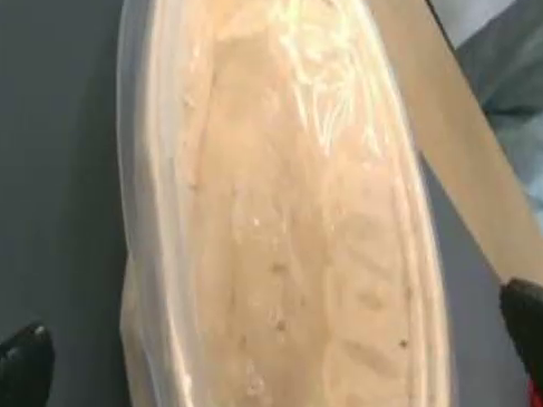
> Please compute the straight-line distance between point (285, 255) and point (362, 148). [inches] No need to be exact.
2 inches
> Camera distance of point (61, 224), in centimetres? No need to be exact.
16 centimetres
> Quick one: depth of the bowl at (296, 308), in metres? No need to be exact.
0.20 metres
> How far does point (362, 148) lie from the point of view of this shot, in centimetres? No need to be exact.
24 centimetres
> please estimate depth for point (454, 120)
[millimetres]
634 millimetres
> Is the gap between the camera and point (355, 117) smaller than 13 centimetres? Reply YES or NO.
NO
